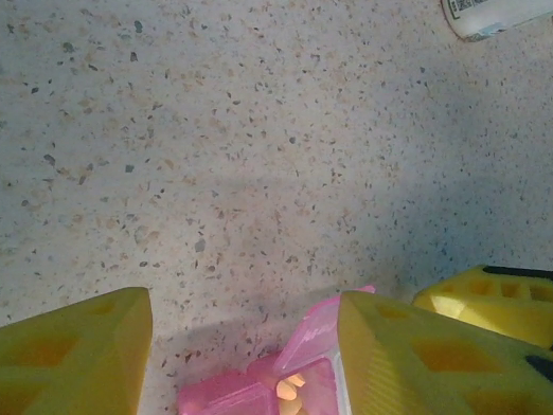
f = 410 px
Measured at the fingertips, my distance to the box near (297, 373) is 71mm.
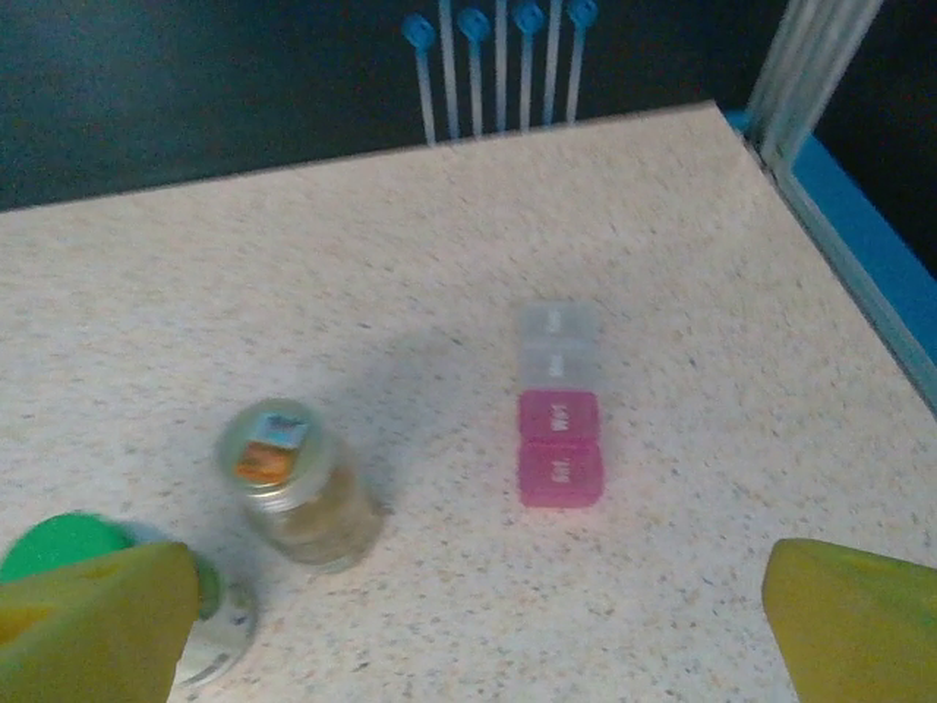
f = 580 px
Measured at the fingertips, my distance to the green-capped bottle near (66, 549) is 154mm.
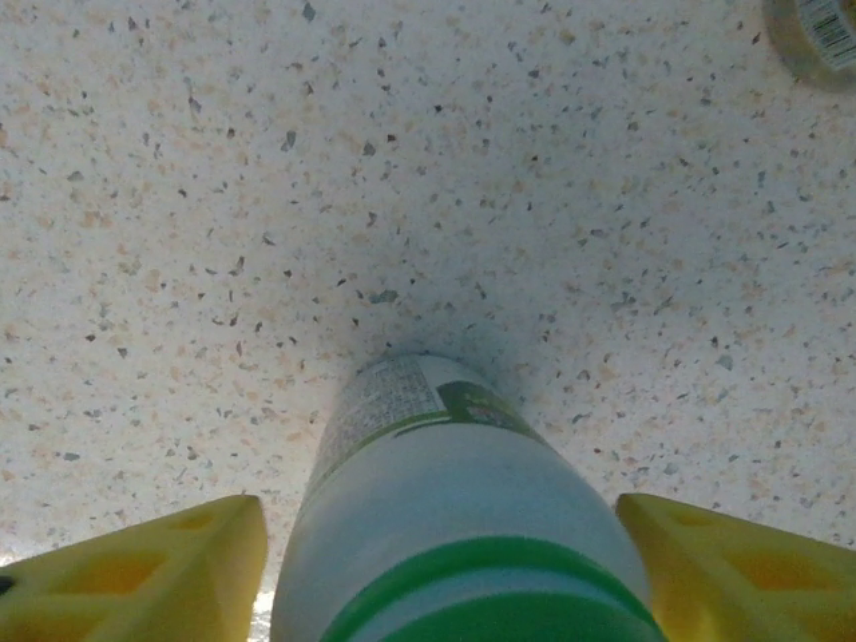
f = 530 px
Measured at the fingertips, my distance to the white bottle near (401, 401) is 22mm.
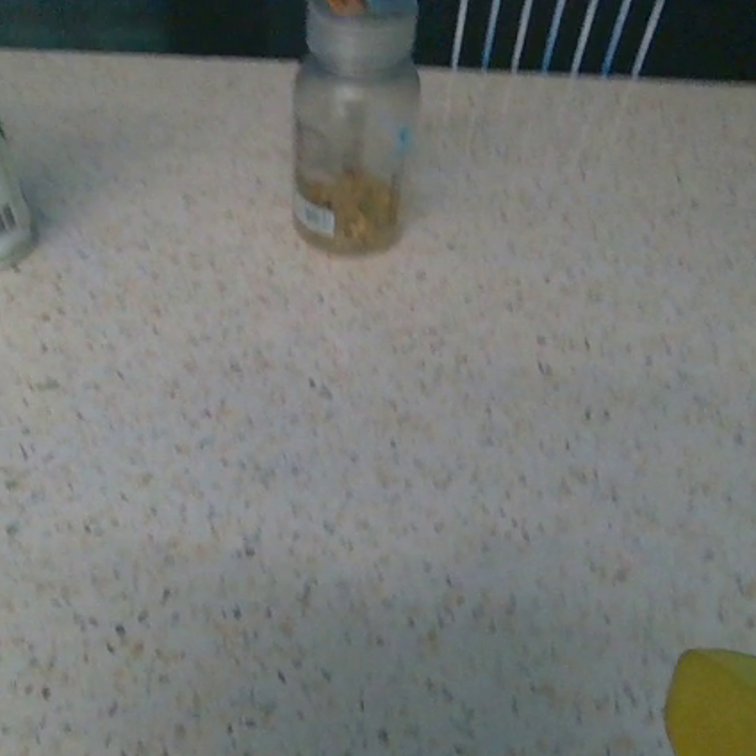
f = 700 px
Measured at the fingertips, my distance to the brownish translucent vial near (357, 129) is 228mm.
